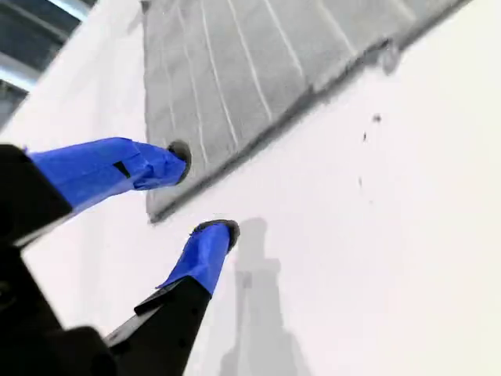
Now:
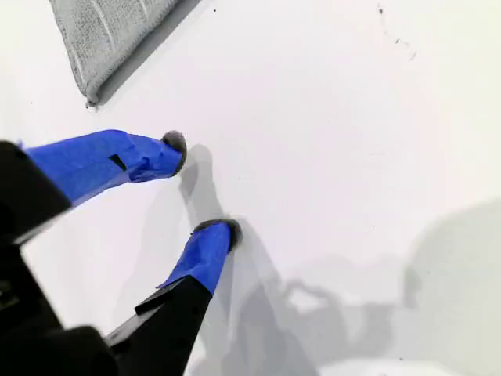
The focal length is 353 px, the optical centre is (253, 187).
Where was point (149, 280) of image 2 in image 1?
hidden
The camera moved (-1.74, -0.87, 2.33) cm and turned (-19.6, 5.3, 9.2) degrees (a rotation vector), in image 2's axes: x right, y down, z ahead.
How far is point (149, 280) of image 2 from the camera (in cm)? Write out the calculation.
Same point in image 1: hidden, so can't triangulate
Depth ≈ 14.2 cm
